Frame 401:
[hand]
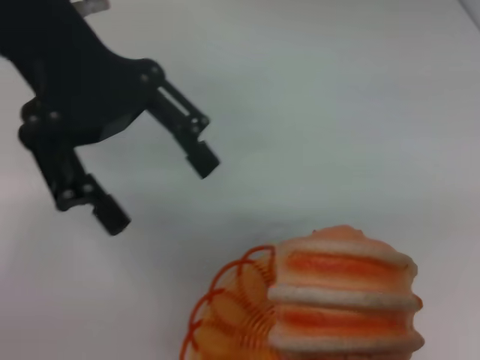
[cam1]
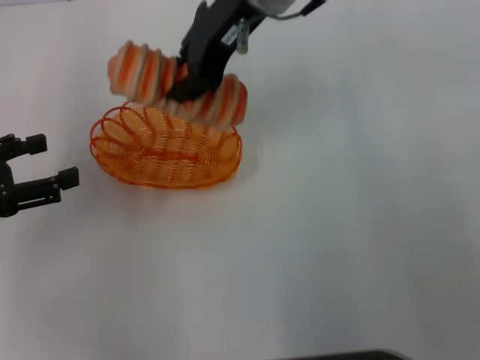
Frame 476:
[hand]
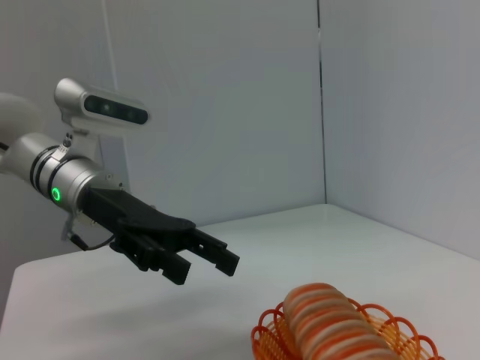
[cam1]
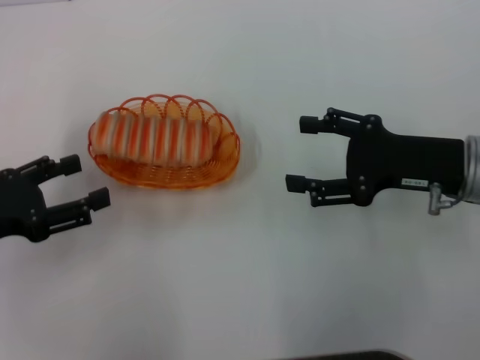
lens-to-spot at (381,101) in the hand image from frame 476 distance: 760 millimetres
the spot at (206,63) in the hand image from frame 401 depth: 499 millimetres
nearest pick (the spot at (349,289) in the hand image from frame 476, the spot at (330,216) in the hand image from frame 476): the spot at (349,289) in the hand image from frame 476
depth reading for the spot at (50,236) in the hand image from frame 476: 1003 millimetres
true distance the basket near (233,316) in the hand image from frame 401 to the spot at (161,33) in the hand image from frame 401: 342 millimetres
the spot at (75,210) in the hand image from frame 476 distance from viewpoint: 432 millimetres
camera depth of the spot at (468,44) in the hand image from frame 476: 578 millimetres
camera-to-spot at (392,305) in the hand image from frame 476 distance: 529 millimetres
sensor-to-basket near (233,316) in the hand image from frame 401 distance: 332 millimetres
